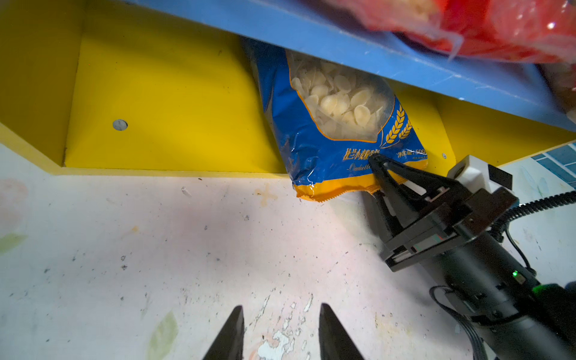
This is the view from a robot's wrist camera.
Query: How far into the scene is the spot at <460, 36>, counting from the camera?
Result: Somewhere near 78 millimeters.
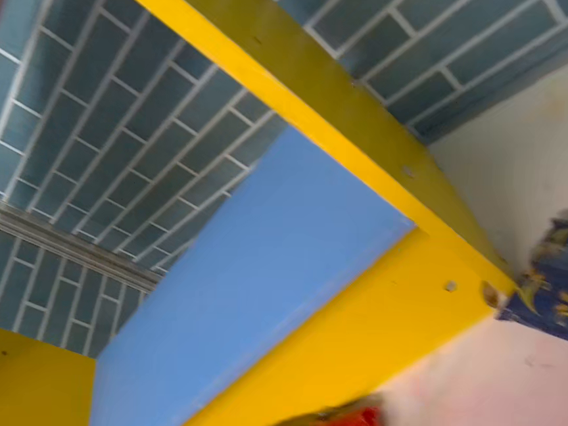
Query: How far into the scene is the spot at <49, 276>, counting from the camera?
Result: Somewhere near 755 millimeters.
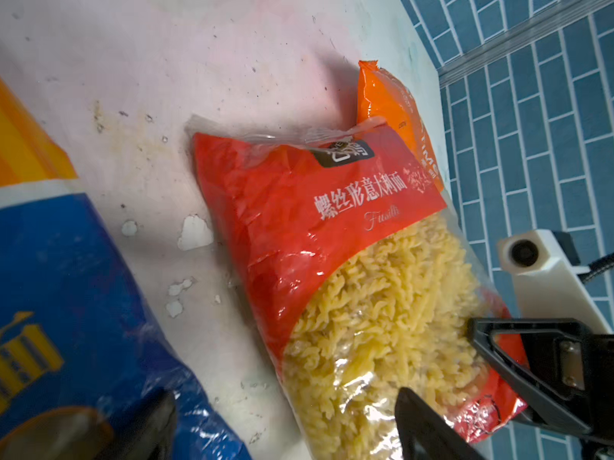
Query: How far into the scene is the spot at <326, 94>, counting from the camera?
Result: Somewhere near 266 millimeters.
